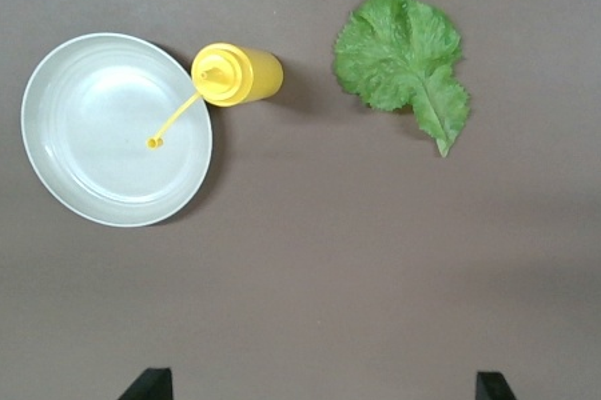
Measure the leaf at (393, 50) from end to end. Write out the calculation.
Real size ≈ 14.2 cm
Endpoints: (349, 21), (468, 100)
Size in pixels = √((468 − 349)² + (100 − 21)²) = 143 px
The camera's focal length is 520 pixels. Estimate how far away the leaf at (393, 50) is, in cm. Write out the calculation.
Distance from the camera = focal length × real size / size in pixels = 520 × 14.2 / 143 = 51.6 cm
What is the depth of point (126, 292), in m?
0.592
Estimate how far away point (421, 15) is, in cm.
49.1
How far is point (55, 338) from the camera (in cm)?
60.9
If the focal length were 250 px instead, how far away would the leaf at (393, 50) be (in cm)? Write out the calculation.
Distance from the camera = focal length × real size / size in pixels = 250 × 14.2 / 143 = 24.8 cm
